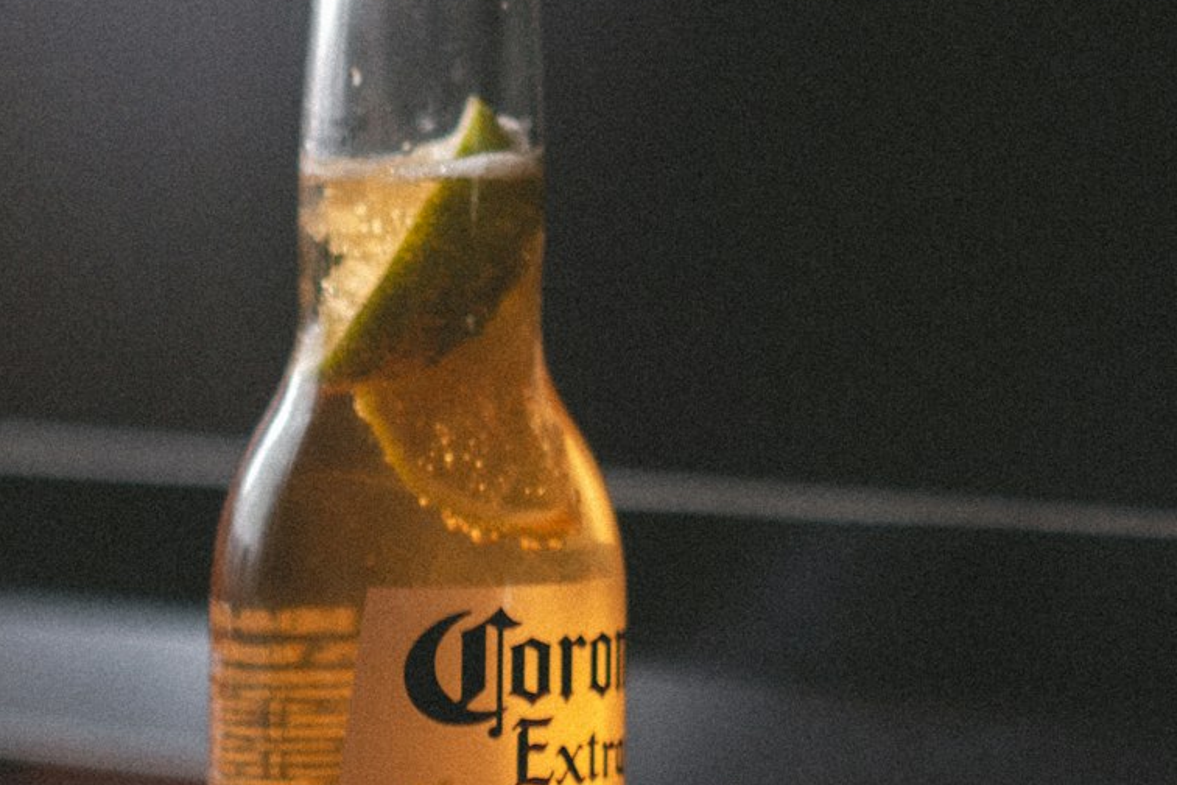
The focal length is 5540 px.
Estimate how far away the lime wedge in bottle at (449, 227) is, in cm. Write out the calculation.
Edge pixels: (491, 109), (333, 385)
Physical span ~ 4.7 cm
Apparent span = sqrt((491 - 333)**2 + (385 - 109)**2) = 318 px
Distance = focal length * physical span / apparent span = 5540 * 4.7 / 318 = 81.9 cm
